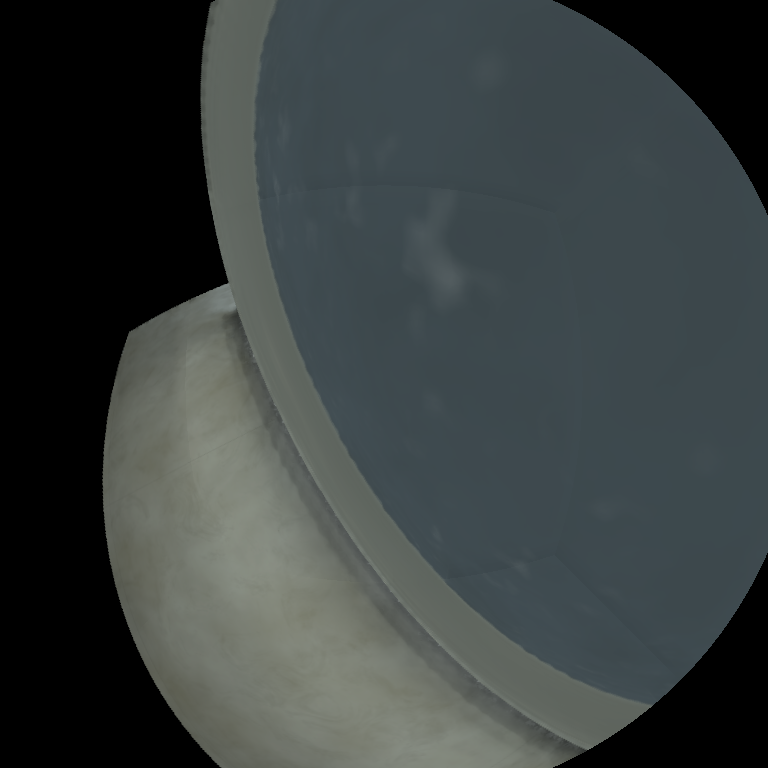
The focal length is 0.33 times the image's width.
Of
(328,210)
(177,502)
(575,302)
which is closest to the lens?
(575,302)

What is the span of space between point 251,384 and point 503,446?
5.521 ft

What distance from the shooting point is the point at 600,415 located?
8.0 cm

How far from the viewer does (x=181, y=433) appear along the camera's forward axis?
48.25 inches

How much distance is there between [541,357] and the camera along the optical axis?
98mm

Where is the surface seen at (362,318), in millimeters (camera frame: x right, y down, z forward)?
(-20, -61, 229)

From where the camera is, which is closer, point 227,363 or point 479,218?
point 479,218

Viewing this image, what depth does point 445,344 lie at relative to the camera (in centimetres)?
15.2

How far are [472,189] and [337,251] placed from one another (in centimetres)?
15.7

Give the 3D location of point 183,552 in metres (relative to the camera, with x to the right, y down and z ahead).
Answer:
(-1.003, 0.843, 0.776)

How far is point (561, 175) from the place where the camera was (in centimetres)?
5.2

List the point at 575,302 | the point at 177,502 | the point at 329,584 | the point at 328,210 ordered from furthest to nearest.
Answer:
the point at 177,502 → the point at 329,584 → the point at 328,210 → the point at 575,302

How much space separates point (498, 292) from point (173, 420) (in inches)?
75.02

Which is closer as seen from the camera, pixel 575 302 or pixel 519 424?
pixel 575 302

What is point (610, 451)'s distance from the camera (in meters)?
0.08

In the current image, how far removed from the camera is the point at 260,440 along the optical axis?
1.26 m

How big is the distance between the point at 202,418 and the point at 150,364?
1.09 metres

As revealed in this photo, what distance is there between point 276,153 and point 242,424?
1.41 meters

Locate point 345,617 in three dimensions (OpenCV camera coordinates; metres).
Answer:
(-0.159, 0.966, 0.721)

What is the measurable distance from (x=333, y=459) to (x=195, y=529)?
4.796 ft

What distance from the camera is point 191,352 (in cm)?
172.0

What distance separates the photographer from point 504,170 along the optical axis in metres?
0.07

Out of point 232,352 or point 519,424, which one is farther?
point 232,352
